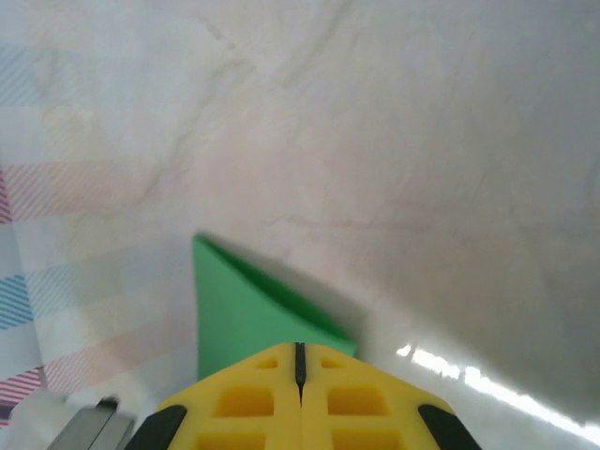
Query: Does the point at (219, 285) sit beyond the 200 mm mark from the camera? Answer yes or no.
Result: No.
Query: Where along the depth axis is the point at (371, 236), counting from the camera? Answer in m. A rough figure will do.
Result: 0.11 m.
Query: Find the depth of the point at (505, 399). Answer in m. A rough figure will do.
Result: 0.09 m.
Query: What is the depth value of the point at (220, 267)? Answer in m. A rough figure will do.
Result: 0.16 m.
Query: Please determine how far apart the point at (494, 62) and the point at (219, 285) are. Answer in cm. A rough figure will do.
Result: 13 cm.
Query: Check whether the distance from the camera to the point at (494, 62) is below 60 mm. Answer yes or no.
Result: No.
